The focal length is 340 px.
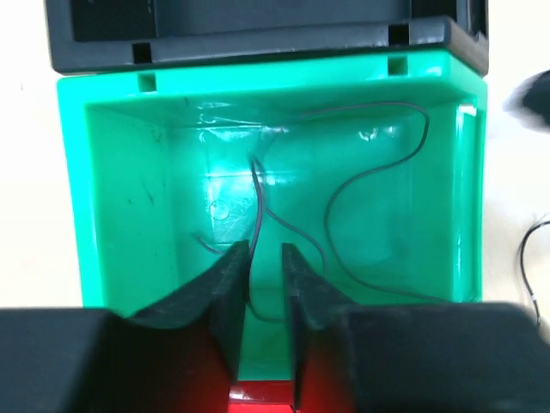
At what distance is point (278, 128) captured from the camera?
0.195m

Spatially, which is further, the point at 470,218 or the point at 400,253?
the point at 400,253

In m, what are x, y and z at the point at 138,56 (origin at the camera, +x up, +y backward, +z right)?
(0.056, -0.120, -0.050)

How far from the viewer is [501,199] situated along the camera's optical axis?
0.196 m

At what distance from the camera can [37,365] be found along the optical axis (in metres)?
0.031

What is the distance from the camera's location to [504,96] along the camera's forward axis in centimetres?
18.8

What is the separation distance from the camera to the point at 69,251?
214 mm

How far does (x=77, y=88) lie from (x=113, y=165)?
0.105ft

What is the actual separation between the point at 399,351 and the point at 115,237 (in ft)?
0.451

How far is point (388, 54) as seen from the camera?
11.5cm

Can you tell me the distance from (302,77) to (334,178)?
88 mm

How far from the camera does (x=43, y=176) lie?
0.686 ft

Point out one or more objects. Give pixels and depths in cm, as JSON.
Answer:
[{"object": "green bin", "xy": [111, 173], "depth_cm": 13.9}]

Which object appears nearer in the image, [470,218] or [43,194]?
[470,218]

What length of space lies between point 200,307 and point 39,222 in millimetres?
193

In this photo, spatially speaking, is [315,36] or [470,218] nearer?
[315,36]

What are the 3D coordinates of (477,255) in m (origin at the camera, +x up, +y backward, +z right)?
(-0.022, -0.164, 0.099)

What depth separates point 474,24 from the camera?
0.146 metres
